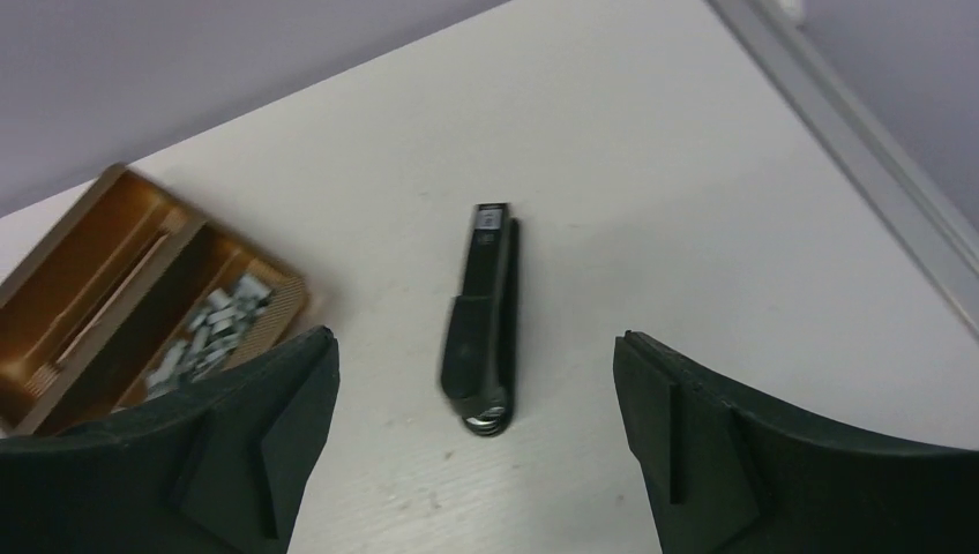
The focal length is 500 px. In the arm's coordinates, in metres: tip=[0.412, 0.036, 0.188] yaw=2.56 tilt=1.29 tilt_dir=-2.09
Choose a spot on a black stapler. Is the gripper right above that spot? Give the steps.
Black stapler: at (477, 380)
Where the gripper would land: (544, 419)
Offset right in the image ≈ -0.027 m
Offset up in the image ≈ 0.012 m
Image right, in the arm's axes = (cos(yaw), sin(yaw)) = (cos(2.56), sin(2.56)) = (-0.836, 0.549)
Image up, in the arm's axes = (-sin(yaw), cos(yaw)) = (-0.549, -0.836)
Move = offset right × image right + offset up × image up = -0.027 × (-0.836, 0.549) + 0.012 × (-0.549, -0.836) = (0.016, -0.025) m
New position = tip + move = (0.412, 0.036) + (0.016, -0.025) = (0.428, 0.011) m
Length of the move = √(0.016² + (-0.025)²) = 0.030 m
Lined up (within 0.02 m)? 0.030 ≥ 0.02, so no
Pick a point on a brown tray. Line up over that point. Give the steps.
Brown tray: at (103, 291)
Where the gripper would land: (544, 419)
Offset right in the image ≈ -0.370 m
Offset up in the image ≈ 0.116 m
Image right, in the arm's axes = (cos(yaw), sin(yaw)) = (cos(2.56), sin(2.56)) = (-0.836, 0.549)
Image up, in the arm's axes = (-sin(yaw), cos(yaw)) = (-0.549, -0.836)
Move = offset right × image right + offset up × image up = -0.370 × (-0.836, 0.549) + 0.116 × (-0.549, -0.836) = (0.246, -0.300) m
New position = tip + move = (0.412, 0.036) + (0.246, -0.300) = (0.658, -0.264) m
Length of the move = √(0.246² + (-0.300)²) = 0.388 m
Lined up already (within 0.02 m)? 0.388 ≥ 0.02, so no
